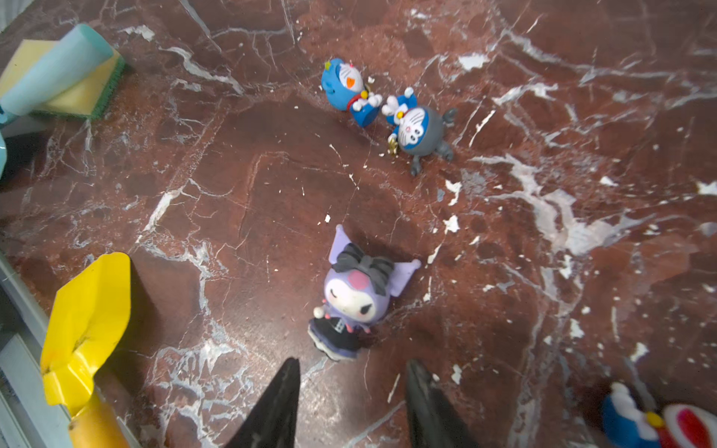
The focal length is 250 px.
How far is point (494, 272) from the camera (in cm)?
15.2
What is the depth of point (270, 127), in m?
0.210
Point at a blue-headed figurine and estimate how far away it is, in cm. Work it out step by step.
Location: (349, 97)
Endpoints: (333, 106), (362, 80)
Size in pixels = √((362 − 333)² + (106 − 80)²) = 39 px
Actual size ≈ 2.7 cm
Distance from the camera = focal length × actual size / size in pixels = 250 × 2.7 / 39 = 17.3 cm
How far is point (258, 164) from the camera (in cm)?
20.3
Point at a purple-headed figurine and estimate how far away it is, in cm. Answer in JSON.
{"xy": [362, 282], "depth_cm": 13.1}
